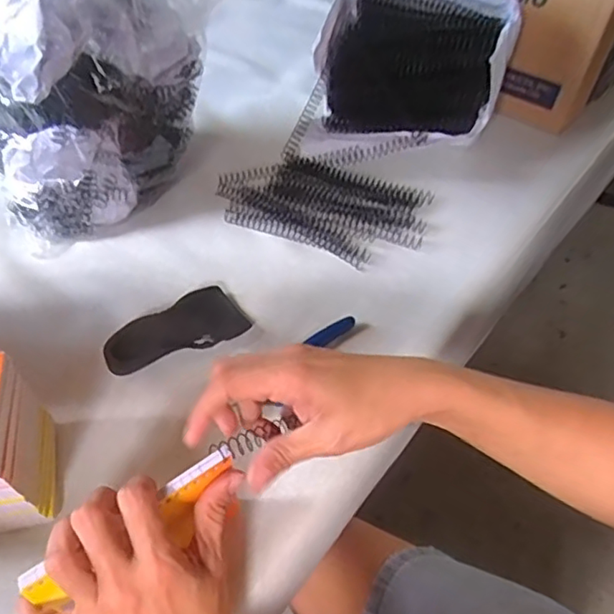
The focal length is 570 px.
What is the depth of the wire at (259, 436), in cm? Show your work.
Opposite edges: (223, 458), (296, 417)
Physical size ≈ 5.1 cm
Apparent size = √((296 - 223)² + (458 - 417)²) = 84 px
Depth = focal length · physical size / apparent size = 570 · 5.1 / 84 = 34.6 cm
